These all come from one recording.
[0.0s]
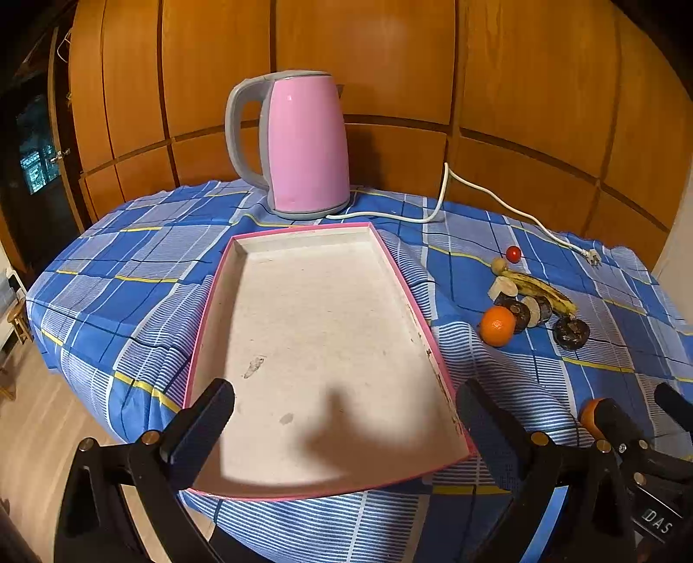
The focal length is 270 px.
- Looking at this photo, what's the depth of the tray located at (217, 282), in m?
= 0.26
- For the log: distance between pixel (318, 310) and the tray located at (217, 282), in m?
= 0.11
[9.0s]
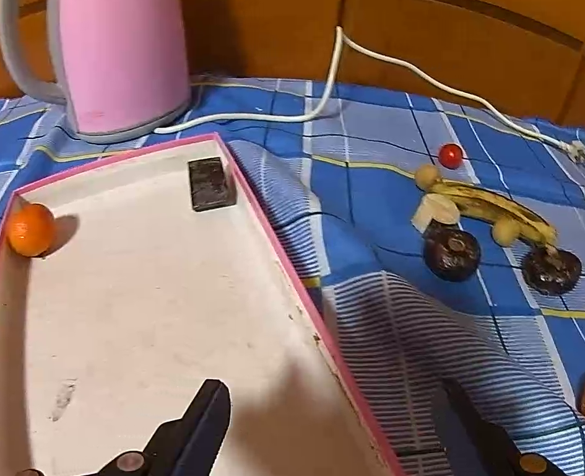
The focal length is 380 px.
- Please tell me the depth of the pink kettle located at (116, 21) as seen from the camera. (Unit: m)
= 0.29
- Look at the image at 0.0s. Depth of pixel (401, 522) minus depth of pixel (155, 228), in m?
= -0.31
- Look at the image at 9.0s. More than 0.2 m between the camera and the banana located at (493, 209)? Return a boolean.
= True
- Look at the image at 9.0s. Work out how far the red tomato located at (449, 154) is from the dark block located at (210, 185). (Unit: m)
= 0.24
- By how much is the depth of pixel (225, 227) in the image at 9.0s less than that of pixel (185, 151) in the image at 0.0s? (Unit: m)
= 0.31
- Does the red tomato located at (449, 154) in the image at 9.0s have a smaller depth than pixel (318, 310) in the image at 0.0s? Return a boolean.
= False
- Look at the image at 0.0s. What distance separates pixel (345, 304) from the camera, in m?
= 0.27
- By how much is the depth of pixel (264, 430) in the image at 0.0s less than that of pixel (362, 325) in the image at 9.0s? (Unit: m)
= 0.04
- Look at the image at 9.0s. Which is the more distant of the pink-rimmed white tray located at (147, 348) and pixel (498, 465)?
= pink-rimmed white tray located at (147, 348)
